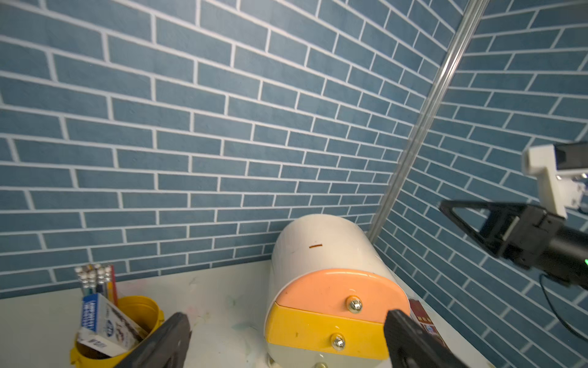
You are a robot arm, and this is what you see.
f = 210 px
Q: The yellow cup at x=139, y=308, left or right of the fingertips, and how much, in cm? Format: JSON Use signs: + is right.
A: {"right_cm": -24.5}
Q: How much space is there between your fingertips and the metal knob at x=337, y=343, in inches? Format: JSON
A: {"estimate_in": 12.0}
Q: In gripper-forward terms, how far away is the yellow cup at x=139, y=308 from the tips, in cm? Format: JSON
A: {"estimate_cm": 16.5}
